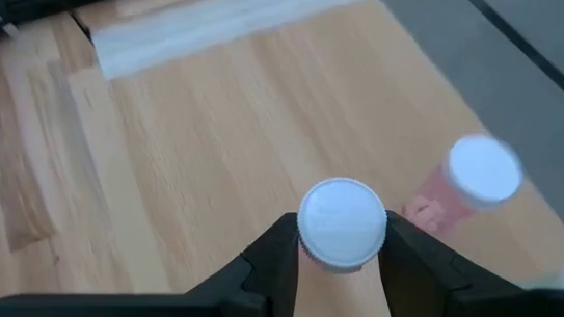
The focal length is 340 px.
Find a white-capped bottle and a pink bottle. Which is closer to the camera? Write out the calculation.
White-capped bottle: pixel (342, 222), depth ≈ 9.5 cm
Pink bottle: pixel (479, 176), depth ≈ 12.1 cm
Depths: 9.5 < 12.1
Closer: white-capped bottle
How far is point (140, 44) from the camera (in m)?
0.22
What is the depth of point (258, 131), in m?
0.20
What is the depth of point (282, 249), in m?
0.08
